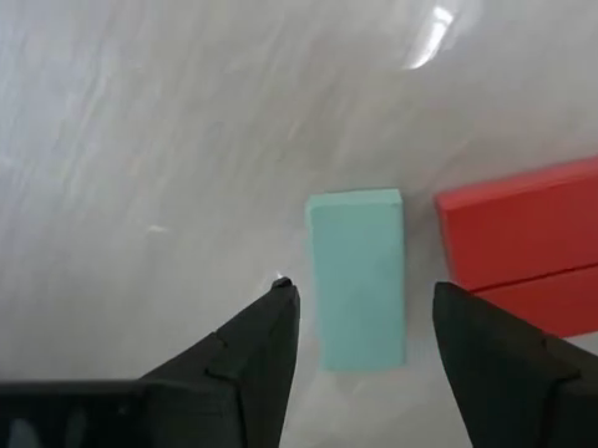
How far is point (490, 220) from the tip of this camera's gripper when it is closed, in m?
0.048

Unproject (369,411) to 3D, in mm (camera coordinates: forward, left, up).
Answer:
(170, -30, -80)

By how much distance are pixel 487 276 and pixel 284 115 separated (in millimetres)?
85

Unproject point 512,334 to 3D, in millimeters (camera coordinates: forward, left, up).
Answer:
(71, -39, -20)

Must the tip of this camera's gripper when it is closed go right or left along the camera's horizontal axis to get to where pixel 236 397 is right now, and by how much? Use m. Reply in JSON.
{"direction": "left", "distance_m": 0.028}

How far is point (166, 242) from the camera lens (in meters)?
0.151

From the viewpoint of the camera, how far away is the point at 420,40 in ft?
0.397

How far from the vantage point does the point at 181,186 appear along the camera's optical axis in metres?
0.144

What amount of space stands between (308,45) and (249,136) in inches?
1.34

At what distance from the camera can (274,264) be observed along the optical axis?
5.93 inches

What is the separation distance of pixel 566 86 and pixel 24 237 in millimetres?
194

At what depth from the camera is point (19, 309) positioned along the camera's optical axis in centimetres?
16.6

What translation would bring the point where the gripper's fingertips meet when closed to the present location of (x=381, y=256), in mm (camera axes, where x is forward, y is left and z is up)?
(18, -7, 10)

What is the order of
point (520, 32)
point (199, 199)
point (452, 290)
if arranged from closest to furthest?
point (452, 290) < point (520, 32) < point (199, 199)

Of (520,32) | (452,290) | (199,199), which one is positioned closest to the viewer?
(452,290)

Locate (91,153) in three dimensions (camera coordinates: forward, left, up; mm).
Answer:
(142, 70, 24)

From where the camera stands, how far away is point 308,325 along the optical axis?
0.158 m

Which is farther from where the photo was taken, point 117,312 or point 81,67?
point 117,312

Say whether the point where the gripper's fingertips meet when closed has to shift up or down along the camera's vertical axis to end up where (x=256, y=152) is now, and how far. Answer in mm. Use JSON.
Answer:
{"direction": "up", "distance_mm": 44}

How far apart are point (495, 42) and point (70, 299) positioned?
17.6cm

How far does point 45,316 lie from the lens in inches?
6.55

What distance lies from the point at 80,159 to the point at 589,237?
17.0 centimetres

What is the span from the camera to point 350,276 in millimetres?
130

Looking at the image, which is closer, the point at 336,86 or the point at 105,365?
the point at 336,86

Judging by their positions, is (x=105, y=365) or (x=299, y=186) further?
(x=105, y=365)

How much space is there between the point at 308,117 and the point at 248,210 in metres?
0.039

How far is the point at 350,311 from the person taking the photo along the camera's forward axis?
13.4 centimetres
